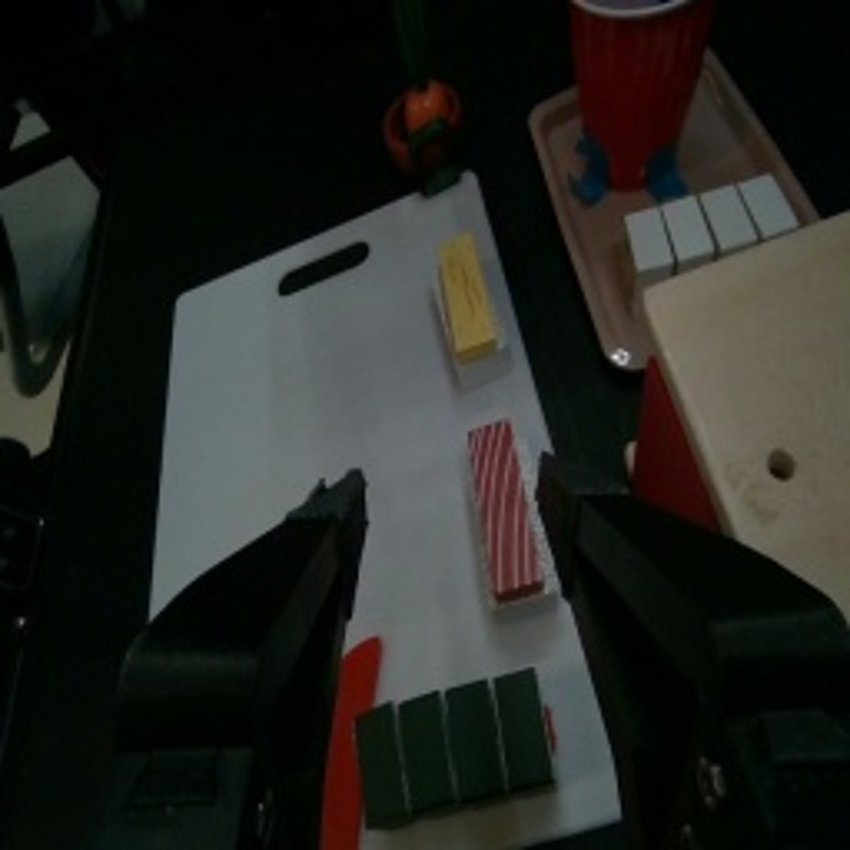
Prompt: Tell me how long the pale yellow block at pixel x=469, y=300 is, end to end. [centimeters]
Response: I'd guess 7.5 cm.

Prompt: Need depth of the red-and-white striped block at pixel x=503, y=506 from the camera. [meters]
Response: Approximately 0.279 m.

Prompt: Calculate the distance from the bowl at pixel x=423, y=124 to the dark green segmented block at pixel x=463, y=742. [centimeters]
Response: approx 33.7 cm

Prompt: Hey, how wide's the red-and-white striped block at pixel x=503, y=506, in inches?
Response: It measures about 1.0 in.

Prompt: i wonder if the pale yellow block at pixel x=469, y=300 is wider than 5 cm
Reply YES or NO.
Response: NO

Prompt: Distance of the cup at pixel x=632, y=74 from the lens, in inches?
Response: The camera is 12.9 in from the cup at pixel x=632, y=74.

